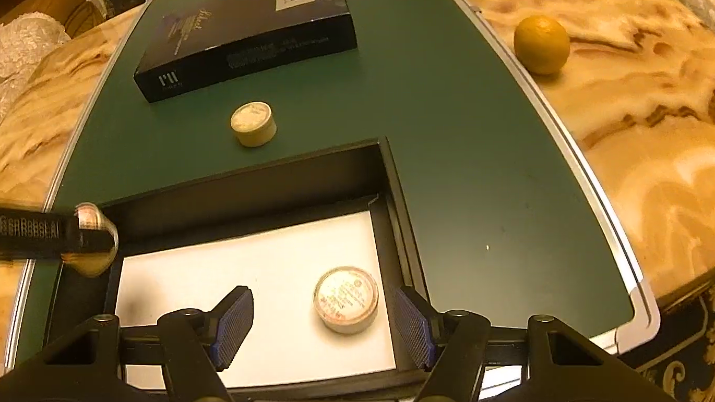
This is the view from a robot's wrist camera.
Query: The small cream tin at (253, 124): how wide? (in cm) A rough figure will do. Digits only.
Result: 4
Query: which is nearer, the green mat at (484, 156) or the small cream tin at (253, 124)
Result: green mat
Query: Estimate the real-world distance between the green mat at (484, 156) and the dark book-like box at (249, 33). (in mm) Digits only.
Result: 281
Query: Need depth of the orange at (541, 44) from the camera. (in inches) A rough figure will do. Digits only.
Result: 13
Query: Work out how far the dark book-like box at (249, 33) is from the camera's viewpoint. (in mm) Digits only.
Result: 401
